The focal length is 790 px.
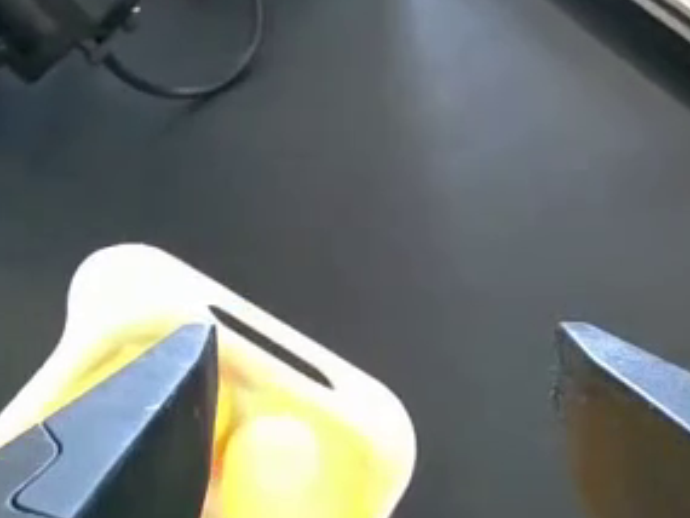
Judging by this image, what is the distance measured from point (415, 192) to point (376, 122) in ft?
0.160

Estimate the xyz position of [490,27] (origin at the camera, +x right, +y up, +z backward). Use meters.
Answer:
(0.082, 0.130, -0.440)

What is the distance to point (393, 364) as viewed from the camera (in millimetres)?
342

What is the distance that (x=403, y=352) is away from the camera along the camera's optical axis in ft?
1.129

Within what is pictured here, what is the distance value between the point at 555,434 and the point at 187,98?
0.841ft

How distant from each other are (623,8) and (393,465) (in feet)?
0.992

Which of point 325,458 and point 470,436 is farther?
point 470,436

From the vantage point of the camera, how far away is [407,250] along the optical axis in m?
0.371

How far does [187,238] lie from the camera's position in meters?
0.381

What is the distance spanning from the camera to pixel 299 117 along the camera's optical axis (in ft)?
1.363

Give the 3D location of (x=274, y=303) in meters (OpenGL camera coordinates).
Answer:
(-0.032, -0.020, -0.360)

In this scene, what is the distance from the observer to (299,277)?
1.201 ft

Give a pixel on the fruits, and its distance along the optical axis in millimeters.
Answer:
(262, 492), 269 millimeters

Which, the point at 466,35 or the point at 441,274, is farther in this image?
the point at 466,35

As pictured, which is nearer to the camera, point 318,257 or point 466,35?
point 318,257

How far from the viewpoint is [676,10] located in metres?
0.417

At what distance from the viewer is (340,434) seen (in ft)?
0.919

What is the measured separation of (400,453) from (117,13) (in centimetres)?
21.9
